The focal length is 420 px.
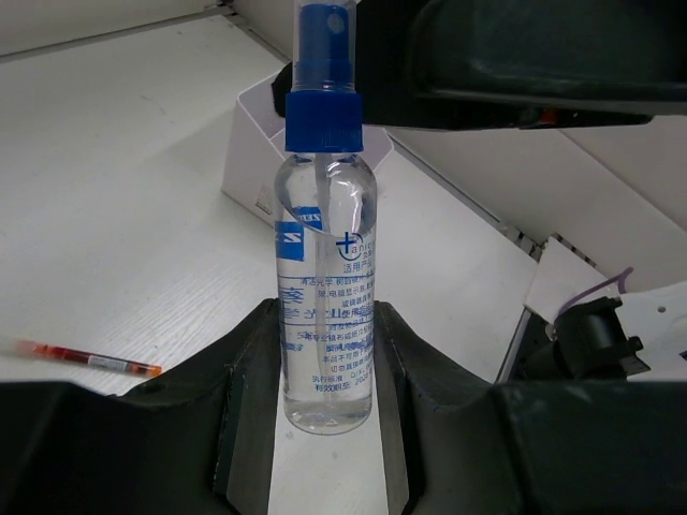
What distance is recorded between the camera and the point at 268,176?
18.04 inches

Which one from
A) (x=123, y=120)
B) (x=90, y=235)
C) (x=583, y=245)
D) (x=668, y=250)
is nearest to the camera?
(x=90, y=235)

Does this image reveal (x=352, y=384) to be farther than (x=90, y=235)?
No

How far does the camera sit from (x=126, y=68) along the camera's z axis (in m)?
0.567

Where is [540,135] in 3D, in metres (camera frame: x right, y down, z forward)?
(0.302, -0.199, 0.650)

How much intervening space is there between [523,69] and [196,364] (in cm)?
8.4

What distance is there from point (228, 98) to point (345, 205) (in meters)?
0.571

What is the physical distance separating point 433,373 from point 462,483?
3.3 cm

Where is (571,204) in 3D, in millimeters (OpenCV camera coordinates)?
(370, -97, 686)

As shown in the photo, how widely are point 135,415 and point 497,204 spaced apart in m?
0.772

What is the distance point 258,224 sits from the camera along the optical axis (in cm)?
50.7

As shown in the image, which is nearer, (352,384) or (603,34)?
(603,34)

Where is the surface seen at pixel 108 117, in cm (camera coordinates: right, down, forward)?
(-29.1, -17.9, 50.9)

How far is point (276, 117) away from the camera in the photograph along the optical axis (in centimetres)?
46.8

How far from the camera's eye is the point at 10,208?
40.1 centimetres

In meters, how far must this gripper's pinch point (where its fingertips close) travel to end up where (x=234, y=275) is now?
0.327

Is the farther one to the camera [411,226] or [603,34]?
[411,226]

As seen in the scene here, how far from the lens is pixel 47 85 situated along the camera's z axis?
501mm

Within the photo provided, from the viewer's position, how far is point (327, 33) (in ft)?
0.366

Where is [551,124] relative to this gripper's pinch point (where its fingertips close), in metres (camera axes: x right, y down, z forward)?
(0.079, -0.066, 0.000)

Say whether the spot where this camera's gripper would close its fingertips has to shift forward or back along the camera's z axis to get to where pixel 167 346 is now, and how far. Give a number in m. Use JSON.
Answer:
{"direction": "forward", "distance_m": 0.238}

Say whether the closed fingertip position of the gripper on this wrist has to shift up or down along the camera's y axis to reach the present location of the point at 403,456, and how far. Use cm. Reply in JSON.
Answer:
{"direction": "down", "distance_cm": 1.7}

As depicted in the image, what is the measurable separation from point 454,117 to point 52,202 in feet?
1.399

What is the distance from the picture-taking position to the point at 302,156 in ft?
0.393

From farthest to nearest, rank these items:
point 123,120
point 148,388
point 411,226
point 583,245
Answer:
point 583,245 → point 411,226 → point 123,120 → point 148,388

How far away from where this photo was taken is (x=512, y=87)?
71 millimetres

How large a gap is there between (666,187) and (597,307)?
313 millimetres
